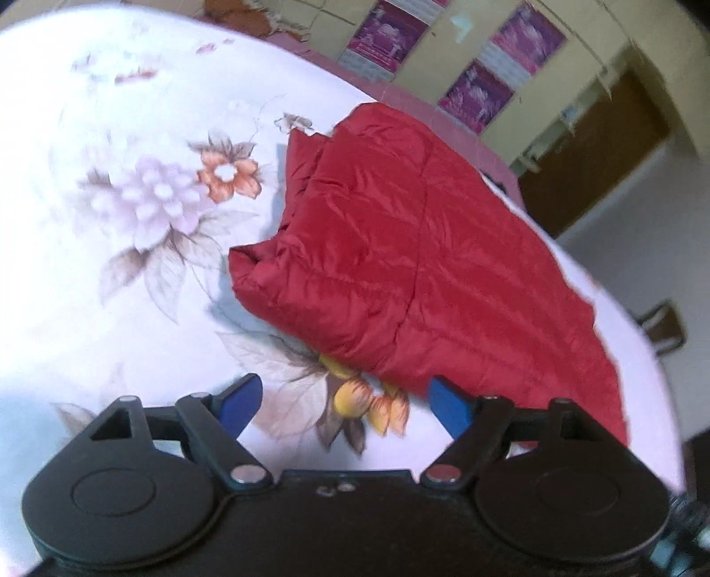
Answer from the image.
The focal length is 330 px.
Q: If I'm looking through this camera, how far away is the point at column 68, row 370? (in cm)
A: 10.3
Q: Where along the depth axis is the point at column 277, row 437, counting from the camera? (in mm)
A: 141
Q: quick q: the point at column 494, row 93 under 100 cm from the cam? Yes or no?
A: No
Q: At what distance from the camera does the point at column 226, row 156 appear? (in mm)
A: 224
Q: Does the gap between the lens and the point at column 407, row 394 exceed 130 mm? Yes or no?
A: Yes
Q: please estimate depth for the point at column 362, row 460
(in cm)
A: 15.6
